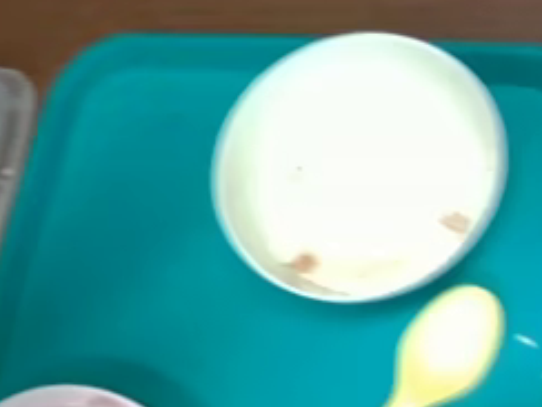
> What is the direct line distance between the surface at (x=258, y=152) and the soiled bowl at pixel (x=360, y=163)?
1.9 in
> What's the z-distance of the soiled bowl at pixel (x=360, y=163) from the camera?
13.7 in
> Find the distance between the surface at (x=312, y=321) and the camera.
13.5 in
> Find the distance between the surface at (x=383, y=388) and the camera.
12.7 in
